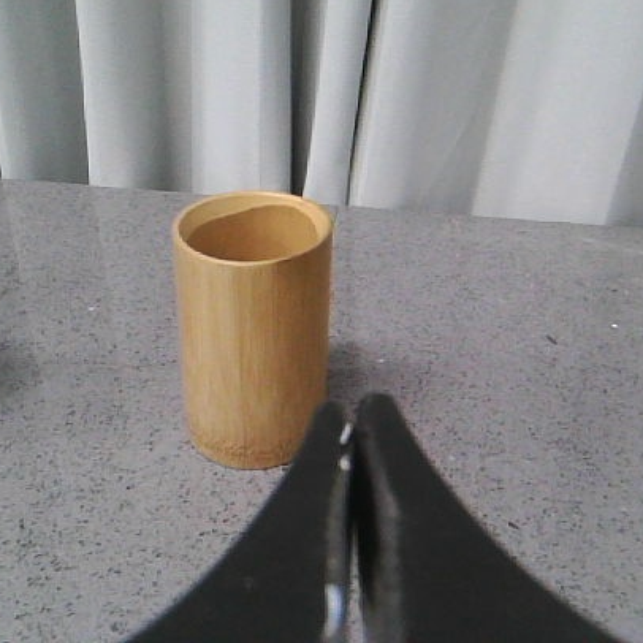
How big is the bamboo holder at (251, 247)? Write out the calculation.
Physical size: about 14.7 cm
Edges: (252, 192), (252, 467)
Size in the image = 467 - 192 = 275 px
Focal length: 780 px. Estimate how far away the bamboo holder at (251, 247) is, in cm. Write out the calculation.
Distance from the camera = focal length * physical size / size in the image = 780 * 14.7 / 275 = 41.7 cm
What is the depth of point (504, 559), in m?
0.07
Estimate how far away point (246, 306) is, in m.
0.36
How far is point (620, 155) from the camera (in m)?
0.68
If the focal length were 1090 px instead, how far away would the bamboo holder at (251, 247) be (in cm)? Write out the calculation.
Distance from the camera = focal length * physical size / size in the image = 1090 * 14.7 / 275 = 58.3 cm
